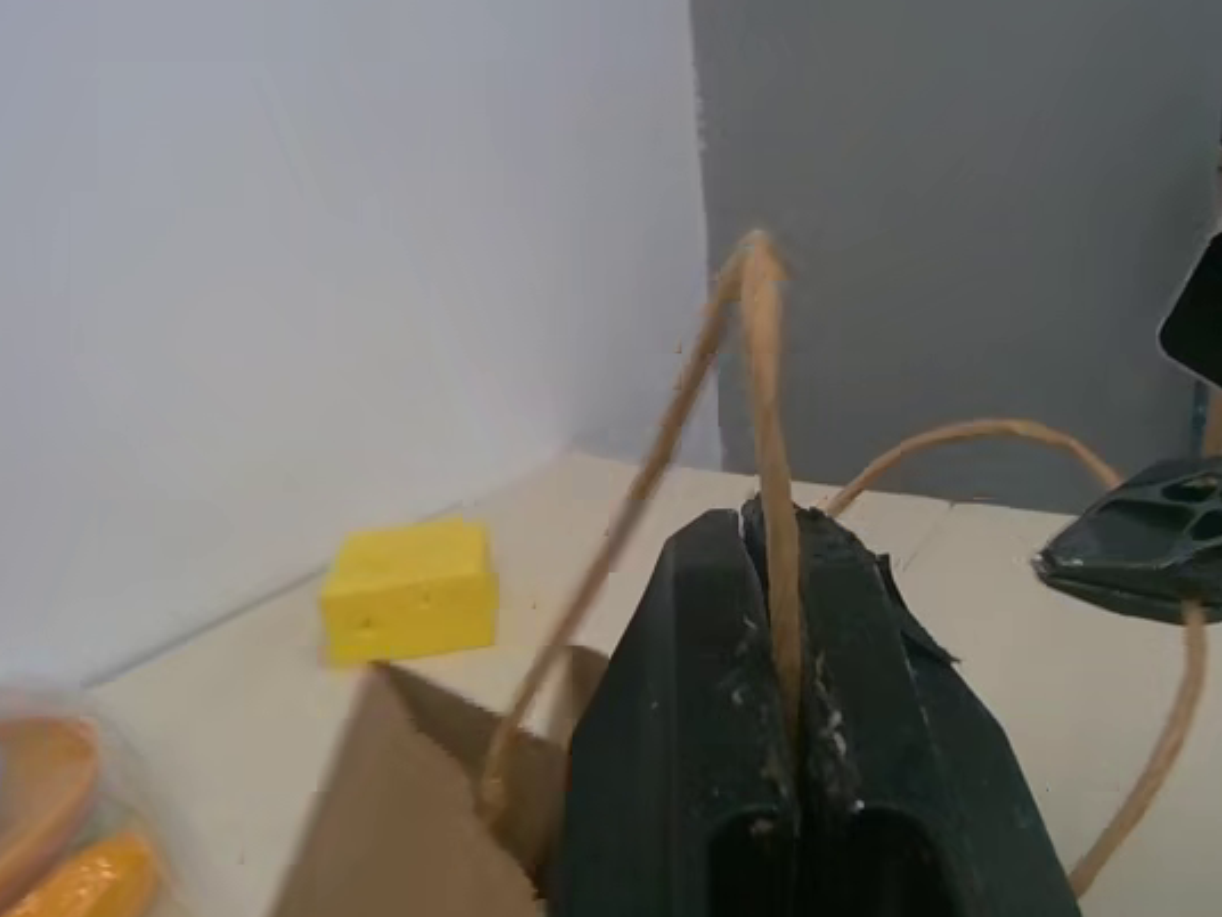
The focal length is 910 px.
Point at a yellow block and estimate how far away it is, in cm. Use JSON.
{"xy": [411, 589], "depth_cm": 53.0}
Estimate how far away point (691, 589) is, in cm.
7.3
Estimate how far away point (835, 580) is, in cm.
7.4
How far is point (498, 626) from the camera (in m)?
0.569
